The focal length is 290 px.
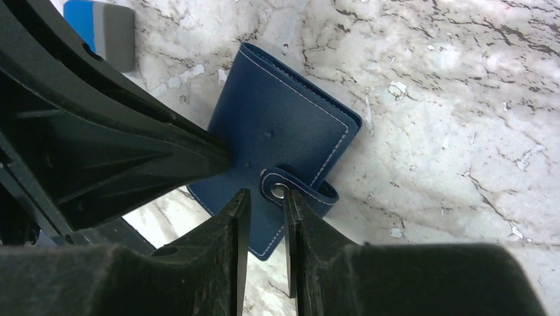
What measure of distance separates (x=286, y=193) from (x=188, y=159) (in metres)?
0.052

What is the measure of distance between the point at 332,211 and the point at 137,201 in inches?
4.09

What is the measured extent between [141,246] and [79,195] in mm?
163

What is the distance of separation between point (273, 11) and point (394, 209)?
0.393 ft

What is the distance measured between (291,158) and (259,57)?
5.4 cm

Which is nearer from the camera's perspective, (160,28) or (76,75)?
(76,75)

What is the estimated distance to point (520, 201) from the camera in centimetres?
12.1

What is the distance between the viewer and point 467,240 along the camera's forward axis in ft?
0.444

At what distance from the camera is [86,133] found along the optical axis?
114mm

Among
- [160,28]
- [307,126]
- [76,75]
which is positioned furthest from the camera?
[160,28]

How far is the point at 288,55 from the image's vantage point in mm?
153

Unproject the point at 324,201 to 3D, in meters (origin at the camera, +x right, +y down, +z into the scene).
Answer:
(0.023, 0.022, 0.150)

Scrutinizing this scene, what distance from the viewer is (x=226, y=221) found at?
9.8cm

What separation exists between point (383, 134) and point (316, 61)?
49 millimetres

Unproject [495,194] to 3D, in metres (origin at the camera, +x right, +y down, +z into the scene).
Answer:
(0.094, 0.016, 0.125)

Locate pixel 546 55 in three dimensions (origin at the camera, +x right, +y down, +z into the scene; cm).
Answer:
(9.8, -3.8, 10.6)

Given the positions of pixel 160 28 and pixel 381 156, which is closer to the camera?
pixel 381 156

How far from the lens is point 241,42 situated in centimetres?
15.6

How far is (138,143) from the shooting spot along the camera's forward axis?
0.127 meters

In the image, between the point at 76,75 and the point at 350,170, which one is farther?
the point at 350,170

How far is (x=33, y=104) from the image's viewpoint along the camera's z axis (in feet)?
0.310

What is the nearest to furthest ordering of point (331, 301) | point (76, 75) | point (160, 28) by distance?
point (331, 301) < point (76, 75) < point (160, 28)

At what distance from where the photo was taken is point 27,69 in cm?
8.3
